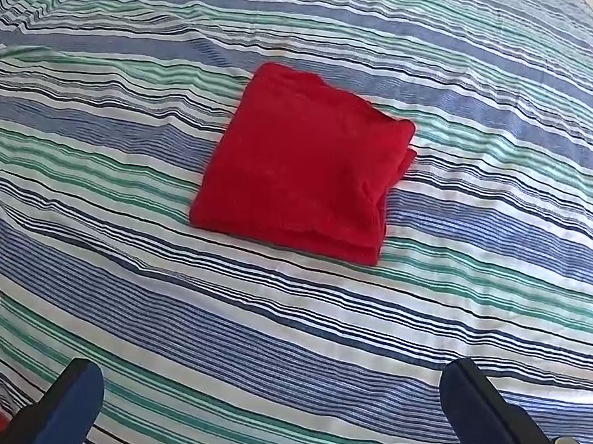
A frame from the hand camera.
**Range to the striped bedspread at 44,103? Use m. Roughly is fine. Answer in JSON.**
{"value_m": 0.46}

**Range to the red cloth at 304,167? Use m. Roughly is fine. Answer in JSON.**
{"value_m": 0.38}

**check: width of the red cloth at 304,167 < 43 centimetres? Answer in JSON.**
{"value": true}

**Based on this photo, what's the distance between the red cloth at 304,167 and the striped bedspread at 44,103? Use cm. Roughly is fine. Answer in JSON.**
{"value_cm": 37}

